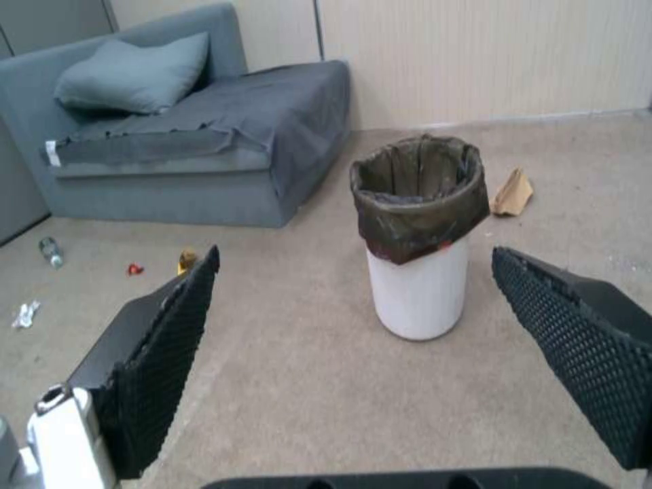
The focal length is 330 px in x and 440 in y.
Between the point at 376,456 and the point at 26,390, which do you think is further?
the point at 26,390

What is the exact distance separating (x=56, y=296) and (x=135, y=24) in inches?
53.23

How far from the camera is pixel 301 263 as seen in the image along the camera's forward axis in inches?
38.84

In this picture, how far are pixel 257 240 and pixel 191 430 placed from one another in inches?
22.15

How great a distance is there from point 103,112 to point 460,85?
1692mm

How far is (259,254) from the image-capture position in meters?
1.06

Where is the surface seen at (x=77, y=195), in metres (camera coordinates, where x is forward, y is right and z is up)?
(1.524, -1.138, 0.189)

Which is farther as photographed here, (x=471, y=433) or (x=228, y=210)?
(x=228, y=210)

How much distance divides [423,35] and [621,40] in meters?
0.73

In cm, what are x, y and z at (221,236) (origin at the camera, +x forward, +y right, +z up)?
(120.4, -37.5, 3.9)

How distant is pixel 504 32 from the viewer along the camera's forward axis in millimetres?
1367

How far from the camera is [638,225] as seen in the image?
2.725 feet

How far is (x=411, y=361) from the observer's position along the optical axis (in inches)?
25.90

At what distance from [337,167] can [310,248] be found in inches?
20.57

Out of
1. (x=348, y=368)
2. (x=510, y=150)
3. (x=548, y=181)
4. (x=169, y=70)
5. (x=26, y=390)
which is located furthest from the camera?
(x=169, y=70)

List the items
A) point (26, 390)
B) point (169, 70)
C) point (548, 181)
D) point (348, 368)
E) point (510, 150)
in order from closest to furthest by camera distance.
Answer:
1. point (348, 368)
2. point (26, 390)
3. point (548, 181)
4. point (510, 150)
5. point (169, 70)

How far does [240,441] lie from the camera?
1.965 feet

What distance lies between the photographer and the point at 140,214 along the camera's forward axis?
141.9 centimetres

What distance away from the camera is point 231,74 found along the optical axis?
1721mm

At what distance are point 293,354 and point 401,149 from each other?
421mm

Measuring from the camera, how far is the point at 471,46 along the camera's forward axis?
56.23 inches

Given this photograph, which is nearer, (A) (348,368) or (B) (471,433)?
(B) (471,433)

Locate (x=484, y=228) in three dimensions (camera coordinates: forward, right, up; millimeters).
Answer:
(939, 448, 46)
